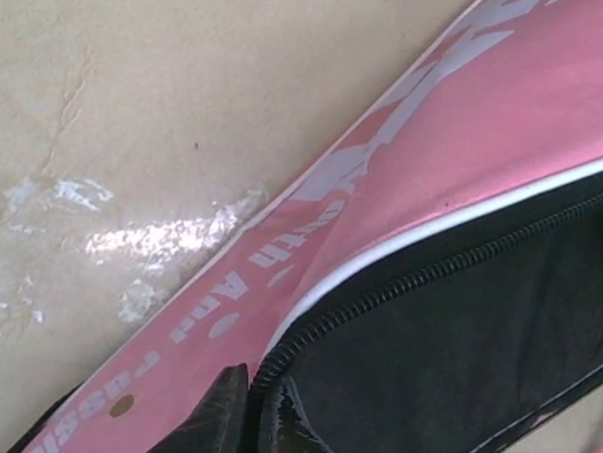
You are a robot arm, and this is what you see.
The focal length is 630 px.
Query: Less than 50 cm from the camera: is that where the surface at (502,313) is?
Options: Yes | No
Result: Yes
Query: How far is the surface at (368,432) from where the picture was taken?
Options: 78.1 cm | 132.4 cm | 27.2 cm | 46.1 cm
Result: 27.2 cm
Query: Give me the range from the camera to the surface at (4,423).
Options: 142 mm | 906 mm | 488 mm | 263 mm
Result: 263 mm
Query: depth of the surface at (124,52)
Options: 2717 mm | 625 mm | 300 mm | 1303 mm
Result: 300 mm
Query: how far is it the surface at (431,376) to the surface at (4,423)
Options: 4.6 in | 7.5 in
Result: 7.5 in
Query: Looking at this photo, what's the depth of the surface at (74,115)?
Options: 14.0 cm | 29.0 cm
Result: 29.0 cm
